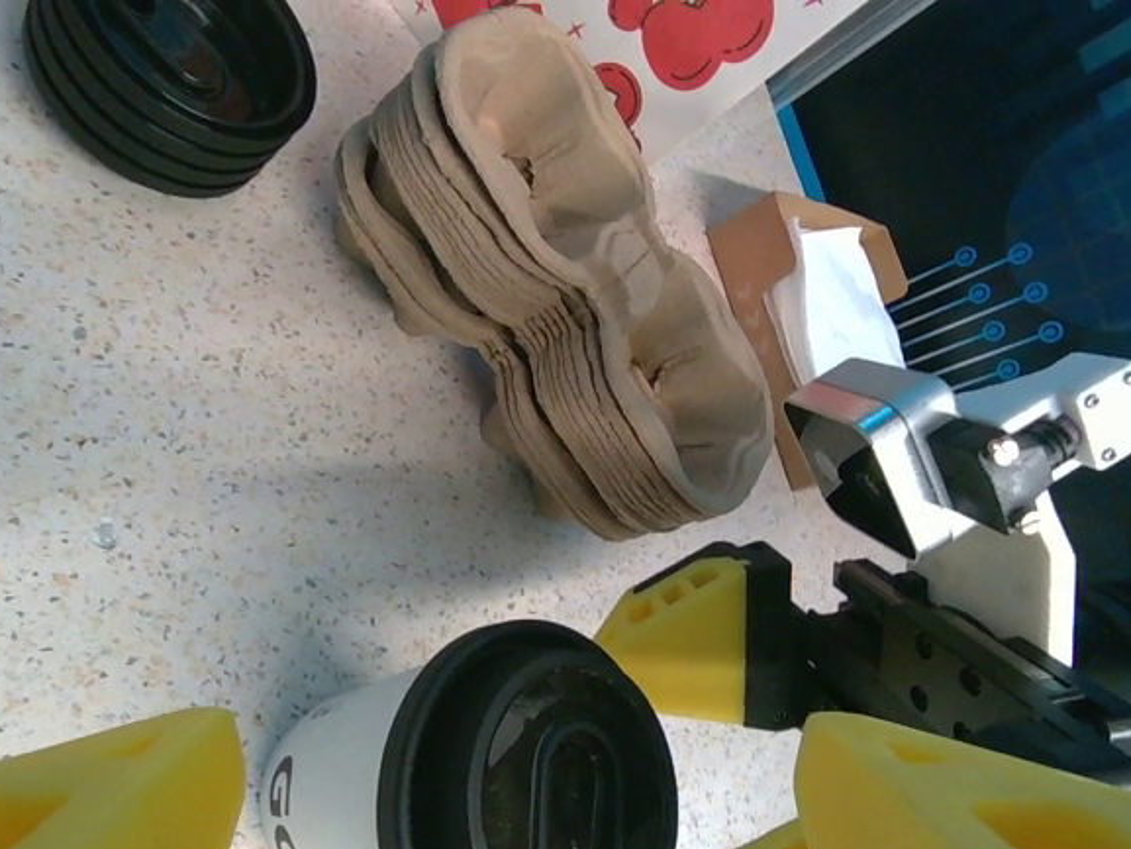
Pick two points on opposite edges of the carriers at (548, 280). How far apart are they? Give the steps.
True size ≈ 19.7 cm
Endpoints: (412, 68), (702, 520)
Apparent size = √((702 - 412)² + (520 - 68)²) = 537 px
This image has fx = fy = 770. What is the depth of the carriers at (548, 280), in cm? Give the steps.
Distance from the camera = focal length × true size / apparent size = 770 × 19.7 / 537 = 28.2 cm
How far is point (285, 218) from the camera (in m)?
0.329
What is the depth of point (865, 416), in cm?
17.6
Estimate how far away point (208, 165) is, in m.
0.268
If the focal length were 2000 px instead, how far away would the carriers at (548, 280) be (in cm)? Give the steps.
Distance from the camera = focal length × true size / apparent size = 2000 × 19.7 / 537 = 73.4 cm
